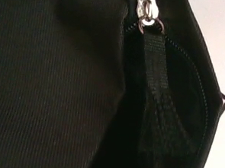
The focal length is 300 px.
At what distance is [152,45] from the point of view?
123mm

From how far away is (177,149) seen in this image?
0.375 ft

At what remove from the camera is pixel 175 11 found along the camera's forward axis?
0.431 feet

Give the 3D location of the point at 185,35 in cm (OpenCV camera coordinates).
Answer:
(3.1, -2.1, 12.9)

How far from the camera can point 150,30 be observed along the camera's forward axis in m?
0.13

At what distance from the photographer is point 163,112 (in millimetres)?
116

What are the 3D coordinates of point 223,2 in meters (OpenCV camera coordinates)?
(0.112, -0.082, 0.301)

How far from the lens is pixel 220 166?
0.23 metres

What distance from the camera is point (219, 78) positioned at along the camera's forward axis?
0.27 metres

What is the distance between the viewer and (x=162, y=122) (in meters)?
0.12

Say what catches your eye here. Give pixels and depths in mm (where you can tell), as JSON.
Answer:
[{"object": "silver zip slider", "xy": [147, 8], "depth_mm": 131}, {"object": "black zip pull strap", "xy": [157, 115]}, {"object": "backpack", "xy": [9, 100]}]
